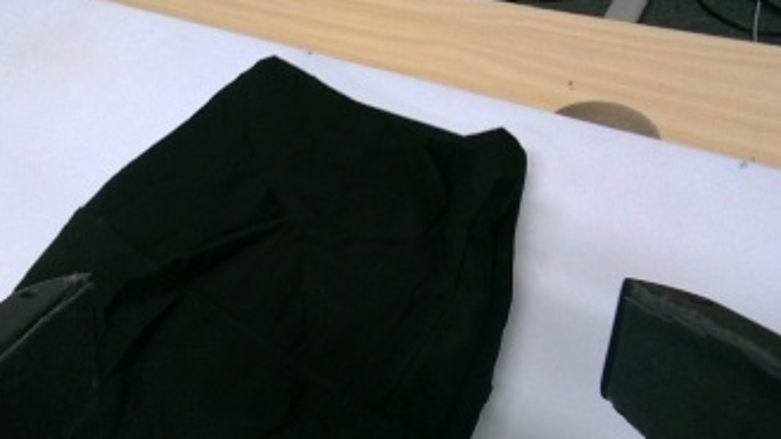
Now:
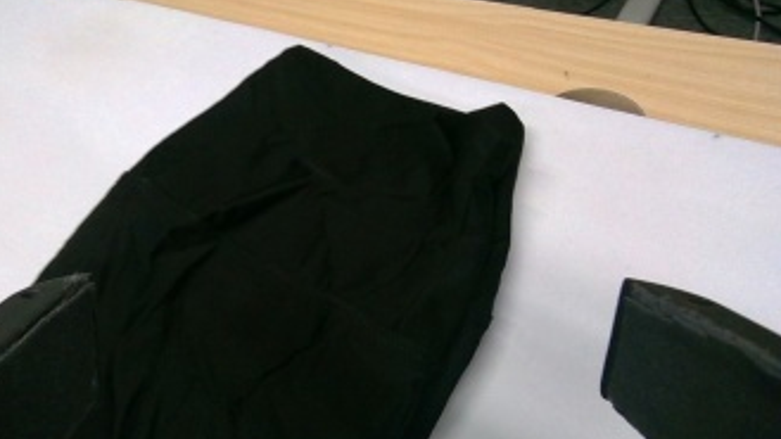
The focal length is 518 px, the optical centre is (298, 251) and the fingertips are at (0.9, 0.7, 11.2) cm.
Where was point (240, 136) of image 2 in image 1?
[208, 164]
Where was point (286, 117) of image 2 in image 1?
[259, 141]
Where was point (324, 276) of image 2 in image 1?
[301, 339]
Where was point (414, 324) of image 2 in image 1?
[404, 401]
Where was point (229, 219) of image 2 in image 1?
[193, 267]
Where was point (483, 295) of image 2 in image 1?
[481, 362]
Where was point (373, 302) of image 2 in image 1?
[357, 373]
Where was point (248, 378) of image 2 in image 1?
out of view
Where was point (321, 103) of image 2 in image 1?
[299, 125]
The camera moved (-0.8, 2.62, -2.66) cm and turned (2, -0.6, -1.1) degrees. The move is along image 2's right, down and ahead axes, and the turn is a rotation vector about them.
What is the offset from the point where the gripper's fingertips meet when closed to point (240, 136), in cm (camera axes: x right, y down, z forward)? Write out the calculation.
In image 1: (208, 164)
Lens distortion: small
Corrected for the turn = (208, 164) rotated by (-2, 0.6, 1.1) degrees = (216, 181)
Shift in y = 181 - 136 = 45 px
Pixels from centre = 181 - 251 = -70 px
Depth = (focal length * move down - pixels from centre * move ahead) / shift = (518 * 2.62 - (-70) * (-2.66)) / 45 = (1357.16 - 186.2) / 45 = 1170.96 / 45 = 26.0 cm
Right of the camera = (x - centre x) * depth / focal length = (240 - 298) * 26.0 / 518 = -2.9 cm
Down from the camera = (y - centre y) * depth / focal length = (136 - 251) * 26.0 / 518 = -5.8 cm
From the fingertips = (right, down, depth) - fingertips = (-2.9, -5.8, 26.0) - (0.9, 0.7, 11.2) = (-3.8, -6.5, 14.8) cm
If I closed now, would that point be between the fingertips? no
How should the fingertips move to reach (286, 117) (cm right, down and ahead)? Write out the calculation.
In image 1: (259, 141)
Lens distortion: small
Corrected for the turn = (259, 141) rotated by (-2, 0.6, 1.1) degrees = (267, 159)
Shift in y = 159 - 117 = 42 px
Pixels from centre = 159 - 251 = -92 px
Depth = (focal length * move down - pixels from centre * move ahead) / shift = (518 * 2.62 - (-92) * (-2.66)) / 42 = (1357.16 - 244.72) / 42 = 1112.44 / 42 = 26.5 cm
Right of the camera = (x - centre x) * depth / focal length = (286 - 298) * 26.5 / 518 = -0.6 cm
Down from the camera = (y - centre y) * depth / focal length = (117 - 251) * 26.5 / 518 = -6.9 cm
From the fingertips = (right, down, depth) - fingertips = (-0.6, -6.9, 26.5) - (0.9, 0.7, 11.2) = (-1.5, -7.6, 15.3) cm
If I closed now, would that point be between the fingertips? no
